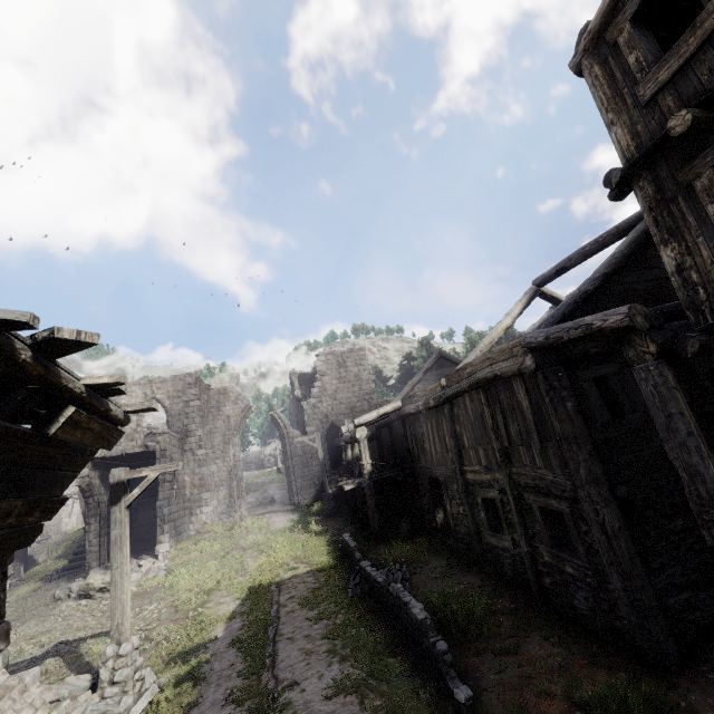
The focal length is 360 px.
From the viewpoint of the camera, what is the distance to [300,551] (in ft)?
48.5

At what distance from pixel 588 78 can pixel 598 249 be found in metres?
5.88

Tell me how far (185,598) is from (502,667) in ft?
35.8

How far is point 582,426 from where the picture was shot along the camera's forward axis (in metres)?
6.88

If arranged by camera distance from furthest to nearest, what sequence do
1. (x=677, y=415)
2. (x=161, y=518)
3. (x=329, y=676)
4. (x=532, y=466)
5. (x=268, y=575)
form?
1. (x=161, y=518)
2. (x=268, y=575)
3. (x=532, y=466)
4. (x=329, y=676)
5. (x=677, y=415)

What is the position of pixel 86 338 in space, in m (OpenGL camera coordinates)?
(-3.12, 0.21, -4.12)

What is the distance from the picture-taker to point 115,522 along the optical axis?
26.7 feet

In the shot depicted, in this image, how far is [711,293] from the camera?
488 centimetres

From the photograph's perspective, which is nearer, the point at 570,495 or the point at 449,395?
the point at 570,495

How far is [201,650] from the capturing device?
8781mm

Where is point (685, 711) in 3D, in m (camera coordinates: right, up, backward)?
(4.53, -4.88, -4.92)

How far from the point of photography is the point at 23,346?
3.87 meters

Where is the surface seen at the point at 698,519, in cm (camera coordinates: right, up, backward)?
(460, -218, -480)

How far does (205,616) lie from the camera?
10.4m

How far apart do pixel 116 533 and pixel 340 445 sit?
14.8 metres

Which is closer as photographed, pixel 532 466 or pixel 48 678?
pixel 532 466

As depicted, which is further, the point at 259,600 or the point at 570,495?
the point at 259,600

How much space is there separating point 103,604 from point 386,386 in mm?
66393

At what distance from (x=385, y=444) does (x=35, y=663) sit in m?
15.0

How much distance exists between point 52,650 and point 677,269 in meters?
17.8

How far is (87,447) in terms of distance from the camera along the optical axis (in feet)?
21.7

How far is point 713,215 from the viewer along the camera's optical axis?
4.76 metres

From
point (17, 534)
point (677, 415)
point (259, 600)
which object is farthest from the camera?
point (259, 600)
